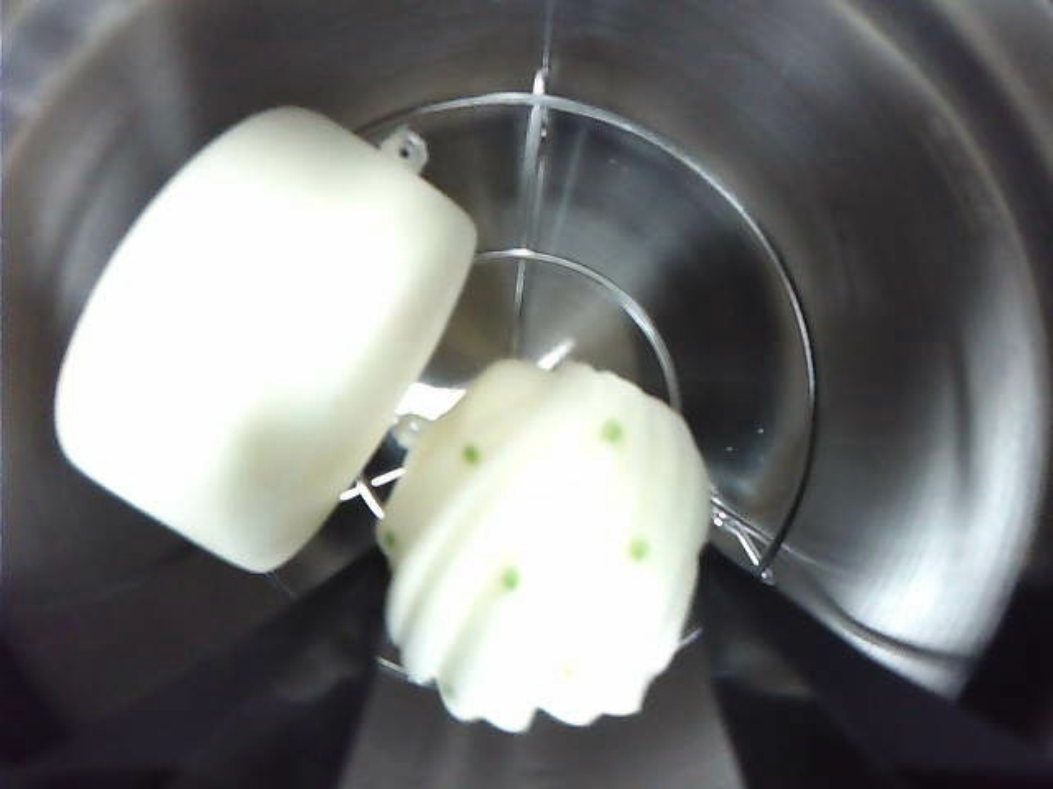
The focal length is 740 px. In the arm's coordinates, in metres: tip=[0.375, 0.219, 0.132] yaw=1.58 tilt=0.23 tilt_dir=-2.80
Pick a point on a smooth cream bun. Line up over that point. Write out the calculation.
Smooth cream bun: pixel (264, 331)
Spot straight below the gripper: (545, 570)
Gap right in the picture ≈ -0.033 m
Gap up in the picture ≈ 0.041 m
Picture right, in the arm's axes = (cos(yaw), sin(yaw)) = (cos(1.58), sin(1.58)) = (-0.009, 1.000)
Picture up, in the arm's axes = (-sin(yaw), cos(yaw)) = (-1.000, -0.009)
Move = gap right × picture right + gap up × picture up = -0.033 × (-0.009, 1.000) + 0.041 × (-1.000, -0.009) = (-0.041, -0.033) m
New position = tip + move = (0.375, 0.219) + (-0.041, -0.033) = (0.334, 0.186) m
Length of the move = √((-0.041)² + (-0.033)²) = 0.053 m
Lined up already (within 0.02 m)? 0.053 ≥ 0.02, so no
